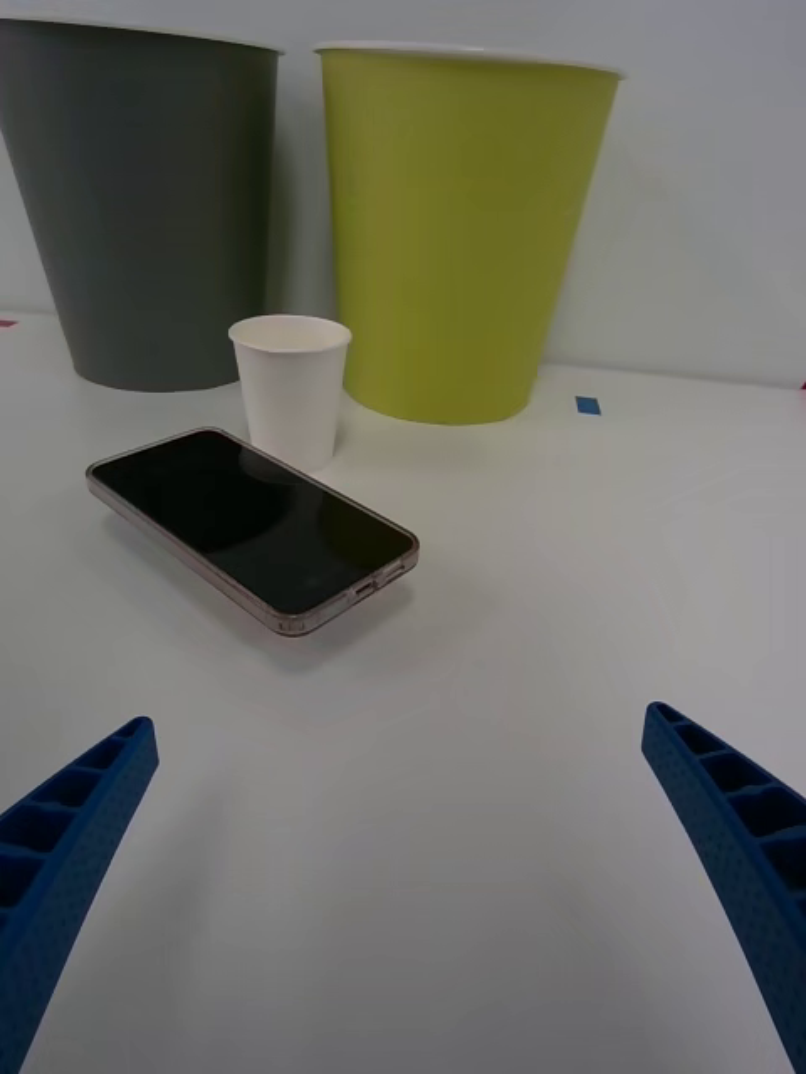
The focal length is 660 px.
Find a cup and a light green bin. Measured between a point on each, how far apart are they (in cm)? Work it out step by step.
Cup: pixel (287, 386), depth ≈ 37.4 cm
Light green bin: pixel (454, 237), depth ≈ 41.6 cm
Difference in the image plane ≈ 14.4 cm
Depth difference = 41.6 − 37.4 = 4.2 cm
Straight-line distance = √(difference in the image plane² + depth difference²) = √(14.4² + 4.2²) = 15.0 cm
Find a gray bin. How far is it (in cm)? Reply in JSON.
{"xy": [143, 203], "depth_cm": 43.2}
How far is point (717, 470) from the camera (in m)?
0.47
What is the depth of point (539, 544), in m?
0.37
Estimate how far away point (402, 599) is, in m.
0.32
